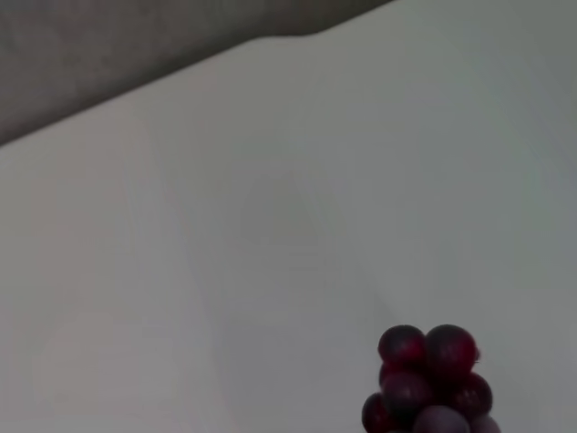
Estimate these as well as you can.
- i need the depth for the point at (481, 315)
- 0.330 m.
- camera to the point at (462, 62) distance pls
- 0.422 m.
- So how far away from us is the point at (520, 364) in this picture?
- 0.314 m.
